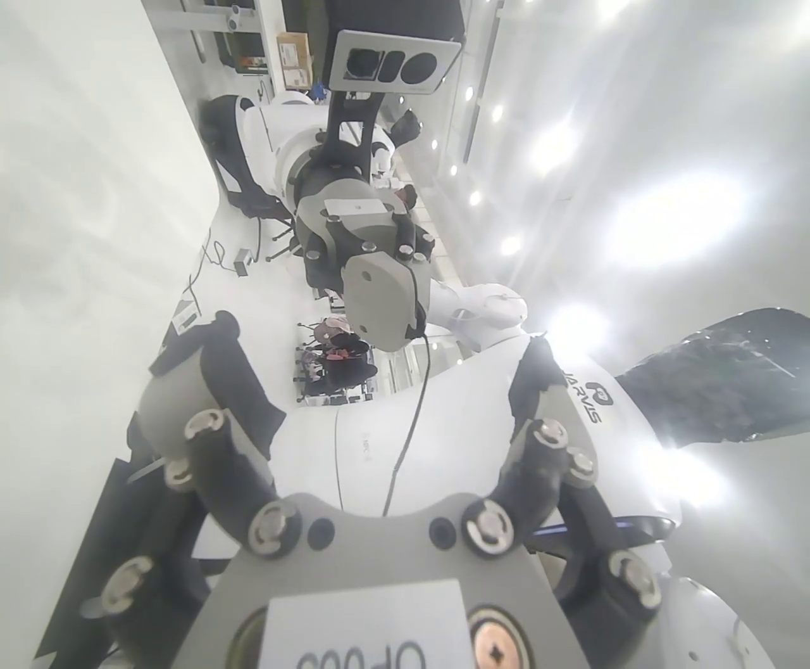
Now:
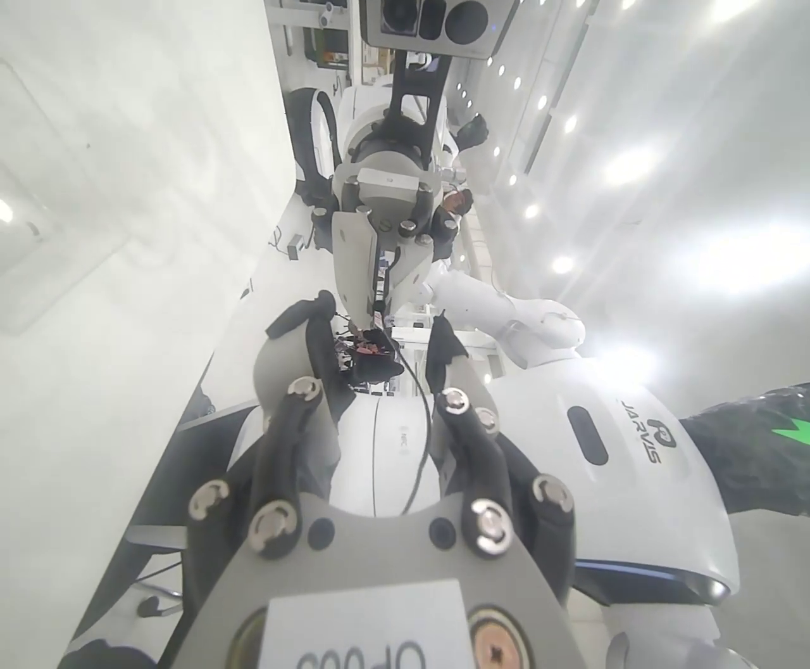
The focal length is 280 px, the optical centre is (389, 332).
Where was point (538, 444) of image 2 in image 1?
[494, 425]
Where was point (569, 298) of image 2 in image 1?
[520, 277]
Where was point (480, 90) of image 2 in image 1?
hidden
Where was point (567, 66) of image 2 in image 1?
[486, 58]
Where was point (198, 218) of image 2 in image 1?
[95, 249]
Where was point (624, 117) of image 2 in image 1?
[543, 102]
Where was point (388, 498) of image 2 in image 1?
[356, 509]
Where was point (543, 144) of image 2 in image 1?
[476, 133]
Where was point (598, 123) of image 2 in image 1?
[522, 110]
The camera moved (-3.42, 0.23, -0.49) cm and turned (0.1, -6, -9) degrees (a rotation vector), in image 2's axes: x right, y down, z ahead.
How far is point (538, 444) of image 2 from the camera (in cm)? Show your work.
Match in image 1: (494, 425)
Lens distortion: small
Without the rotation = (494, 425) rotated by (-0.1, 6, 9) degrees = (512, 448)
Shift in x = 512 - 538 = -26 px
Pixels from centre = 512 - 389 = 123 px
Depth = (focal length * move right - pixels from centre * move ahead) / shift = (280 * (-3.42) - 123 * (-0.49)) / (-26) = (-957.6 - (-60.27)) / (-26) = -897.33 / (-26) = 34.5 cm
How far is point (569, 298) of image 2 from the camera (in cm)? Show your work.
Match in image 1: (520, 277)
Lens distortion: small
Without the rotation = (520, 277) rotated by (-0.1, 6, 9) degrees = (565, 299)
Shift in x = 565 - 569 = -4 px, too small to triangulate
Depth ≈ 454.6 cm
